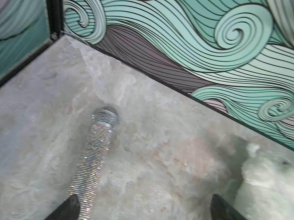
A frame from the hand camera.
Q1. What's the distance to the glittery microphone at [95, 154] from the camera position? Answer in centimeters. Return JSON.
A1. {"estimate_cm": 22.1}

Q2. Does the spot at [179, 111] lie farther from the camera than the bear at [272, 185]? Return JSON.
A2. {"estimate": true}

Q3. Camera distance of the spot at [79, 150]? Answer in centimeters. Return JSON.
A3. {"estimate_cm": 25.3}

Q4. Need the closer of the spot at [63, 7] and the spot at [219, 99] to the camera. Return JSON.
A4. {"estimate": "spot at [63, 7]"}

